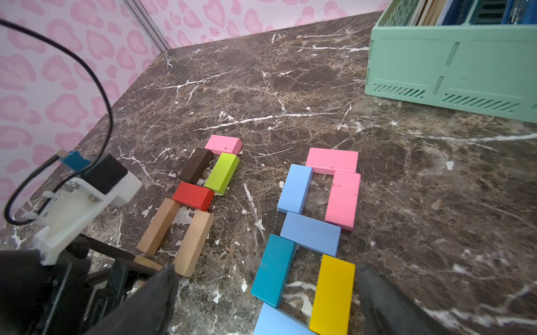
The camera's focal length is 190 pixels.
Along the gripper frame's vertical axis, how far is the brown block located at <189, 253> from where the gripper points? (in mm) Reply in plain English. For the arm to point straight at the brown block located at <189, 253>, its up/down shift in gripper coordinates is 109 mm down.
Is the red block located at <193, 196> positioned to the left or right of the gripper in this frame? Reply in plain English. Relative to the end effector, the red block located at <193, 196> falls on the left.
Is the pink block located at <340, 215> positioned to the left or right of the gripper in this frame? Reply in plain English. Relative to the end effector, the pink block located at <340, 215> falls on the right.
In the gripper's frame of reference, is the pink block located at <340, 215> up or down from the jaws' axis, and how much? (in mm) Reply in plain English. In gripper coordinates, the vertical correction needed to align with the pink block located at <340, 215> is 46 mm down.
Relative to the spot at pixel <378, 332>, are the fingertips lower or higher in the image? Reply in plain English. The fingertips are higher in the image.
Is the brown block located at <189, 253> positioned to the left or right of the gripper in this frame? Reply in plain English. Relative to the end effector, the brown block located at <189, 253> falls on the left.
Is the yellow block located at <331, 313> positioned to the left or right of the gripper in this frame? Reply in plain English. Relative to the end effector, the yellow block located at <331, 313> falls on the right.
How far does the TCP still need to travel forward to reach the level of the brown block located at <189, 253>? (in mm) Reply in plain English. Counting only the direction the gripper points, the brown block located at <189, 253> is ahead of the jaw tips by 106 mm.
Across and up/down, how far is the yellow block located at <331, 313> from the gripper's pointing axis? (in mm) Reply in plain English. In the gripper's own frame, pointing the fingers straight at the yellow block located at <331, 313> calls for a shift of 56 mm right and 92 mm down.
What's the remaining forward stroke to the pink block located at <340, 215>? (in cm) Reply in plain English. Along where the gripper points, the separation between its tips and the pink block located at <340, 215> is 9.8 cm.
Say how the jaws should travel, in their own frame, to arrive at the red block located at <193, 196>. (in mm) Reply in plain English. In the gripper frame, the offset from the fingertips to the red block located at <193, 196> is 112 mm left, 74 mm down and 172 mm forward.
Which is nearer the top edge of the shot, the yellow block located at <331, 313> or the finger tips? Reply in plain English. The finger tips are nearer the top of the shot than the yellow block located at <331, 313>.
